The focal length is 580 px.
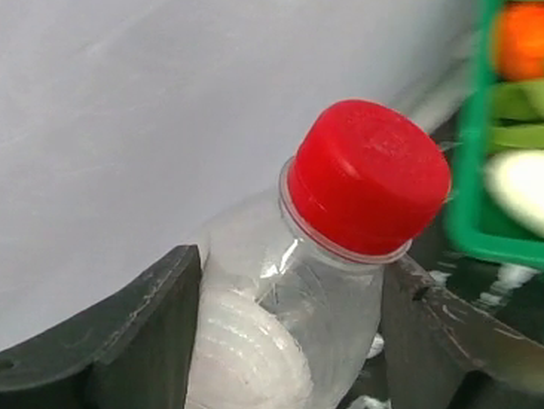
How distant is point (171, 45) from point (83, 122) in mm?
50

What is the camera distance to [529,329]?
356mm

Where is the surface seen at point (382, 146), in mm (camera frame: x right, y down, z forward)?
(22, -12, 115)

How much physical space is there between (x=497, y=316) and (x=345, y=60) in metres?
0.187

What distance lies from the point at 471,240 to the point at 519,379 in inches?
10.50

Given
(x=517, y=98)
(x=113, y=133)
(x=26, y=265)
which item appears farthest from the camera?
(x=517, y=98)

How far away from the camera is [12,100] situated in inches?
8.53

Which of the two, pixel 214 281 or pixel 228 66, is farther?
pixel 228 66

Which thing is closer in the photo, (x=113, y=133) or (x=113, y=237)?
(x=113, y=133)

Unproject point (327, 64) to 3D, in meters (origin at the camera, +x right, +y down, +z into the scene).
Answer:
(0.034, -0.084, 0.346)

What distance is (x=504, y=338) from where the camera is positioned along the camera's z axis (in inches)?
3.44

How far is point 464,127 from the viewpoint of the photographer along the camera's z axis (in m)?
0.347

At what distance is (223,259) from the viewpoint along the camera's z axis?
14.2 centimetres

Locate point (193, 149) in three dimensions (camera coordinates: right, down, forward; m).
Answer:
(-0.042, -0.030, 0.313)

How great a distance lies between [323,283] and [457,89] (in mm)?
340

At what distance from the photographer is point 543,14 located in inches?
13.90

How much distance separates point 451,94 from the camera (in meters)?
0.429

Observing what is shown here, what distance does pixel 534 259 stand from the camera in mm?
310

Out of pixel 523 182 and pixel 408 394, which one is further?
pixel 523 182

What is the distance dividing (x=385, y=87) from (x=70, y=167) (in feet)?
0.780

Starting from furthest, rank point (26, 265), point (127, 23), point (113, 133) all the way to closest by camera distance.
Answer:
point (26, 265), point (113, 133), point (127, 23)

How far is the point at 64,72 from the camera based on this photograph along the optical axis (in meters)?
0.224
